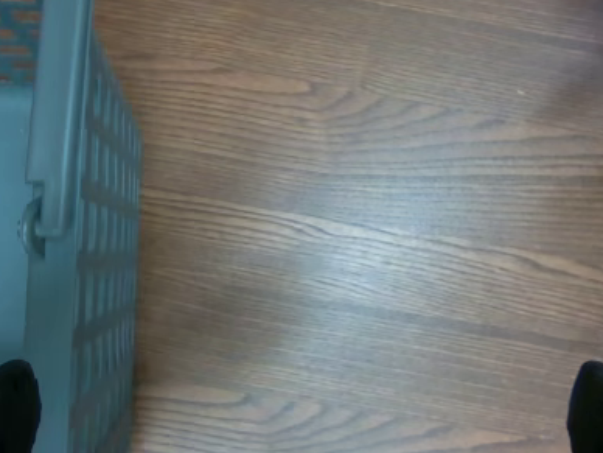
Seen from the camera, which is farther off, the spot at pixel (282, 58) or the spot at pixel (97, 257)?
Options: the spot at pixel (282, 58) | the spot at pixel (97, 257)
the spot at pixel (282, 58)
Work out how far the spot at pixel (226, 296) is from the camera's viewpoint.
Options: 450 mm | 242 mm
450 mm
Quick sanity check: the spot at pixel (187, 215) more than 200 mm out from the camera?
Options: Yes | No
Yes
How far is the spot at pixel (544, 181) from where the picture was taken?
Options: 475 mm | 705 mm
475 mm
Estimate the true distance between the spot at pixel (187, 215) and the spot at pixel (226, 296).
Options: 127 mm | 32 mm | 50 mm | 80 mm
80 mm
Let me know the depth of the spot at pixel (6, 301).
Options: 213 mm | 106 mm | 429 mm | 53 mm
429 mm
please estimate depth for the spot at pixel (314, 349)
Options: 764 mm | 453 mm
453 mm
